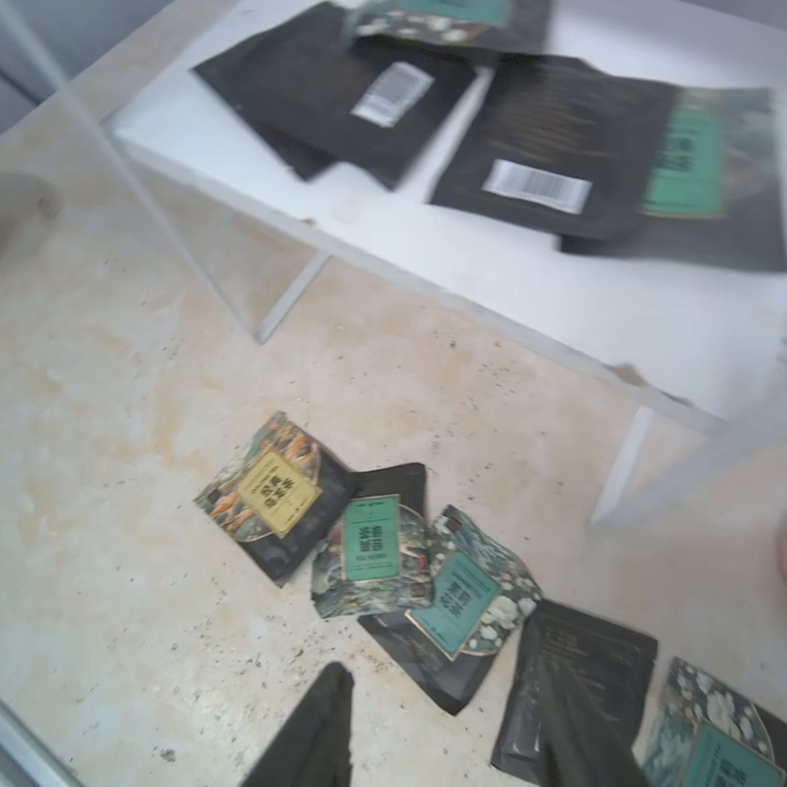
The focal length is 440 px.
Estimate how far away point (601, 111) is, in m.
0.179
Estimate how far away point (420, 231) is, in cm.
16.7
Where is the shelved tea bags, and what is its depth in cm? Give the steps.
Pixel: (508, 136)
Endpoints: (469, 127), (653, 177)
Size in pixels = √((653 - 469)² + (177 - 127)²) = 191 px
Physical size ≈ 7.6 cm
Distance = focal length × physical size / size in pixels = 440 × 7.6 / 191 = 17.5 cm
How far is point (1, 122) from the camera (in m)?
0.468
